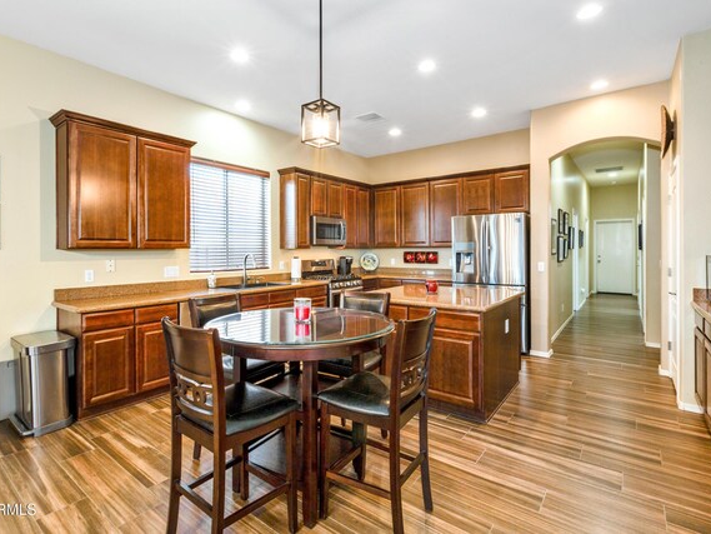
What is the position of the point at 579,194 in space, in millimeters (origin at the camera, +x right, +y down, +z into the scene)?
(4828, -1569, 8499)

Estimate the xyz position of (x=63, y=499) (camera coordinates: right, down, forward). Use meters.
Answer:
(-1.58, 1.26, 2.05)

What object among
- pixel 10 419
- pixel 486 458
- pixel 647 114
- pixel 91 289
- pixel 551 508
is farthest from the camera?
pixel 647 114

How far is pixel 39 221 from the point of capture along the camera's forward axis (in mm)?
3236

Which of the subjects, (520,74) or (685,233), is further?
(520,74)

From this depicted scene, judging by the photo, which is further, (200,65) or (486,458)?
(200,65)

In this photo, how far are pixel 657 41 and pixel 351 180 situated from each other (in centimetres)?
418

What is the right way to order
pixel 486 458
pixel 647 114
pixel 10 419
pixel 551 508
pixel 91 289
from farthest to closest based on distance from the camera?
pixel 647 114 > pixel 91 289 > pixel 10 419 > pixel 486 458 > pixel 551 508

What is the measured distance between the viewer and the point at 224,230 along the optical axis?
190 inches

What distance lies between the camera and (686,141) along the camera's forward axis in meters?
3.20

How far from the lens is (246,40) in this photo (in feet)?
10.4

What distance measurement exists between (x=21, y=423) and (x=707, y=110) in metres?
5.84

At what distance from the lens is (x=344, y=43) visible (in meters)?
3.26

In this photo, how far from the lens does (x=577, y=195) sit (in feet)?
27.3

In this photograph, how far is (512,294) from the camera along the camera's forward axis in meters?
3.66

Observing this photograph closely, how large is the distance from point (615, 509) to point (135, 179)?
4.25 metres

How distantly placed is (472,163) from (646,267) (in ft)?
9.10

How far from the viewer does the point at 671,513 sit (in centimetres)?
201

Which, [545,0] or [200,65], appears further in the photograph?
[200,65]

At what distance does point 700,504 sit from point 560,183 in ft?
16.7

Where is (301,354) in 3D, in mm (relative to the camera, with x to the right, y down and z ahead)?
(-252, 407, 1799)

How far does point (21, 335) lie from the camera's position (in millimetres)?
3076

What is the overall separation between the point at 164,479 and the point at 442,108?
15.3 ft
